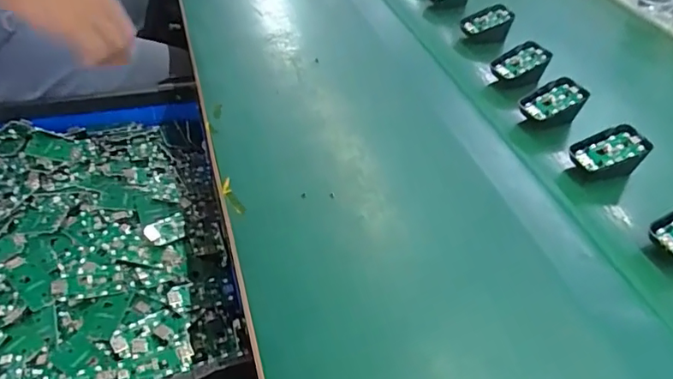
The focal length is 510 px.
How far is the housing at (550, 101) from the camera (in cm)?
57.2
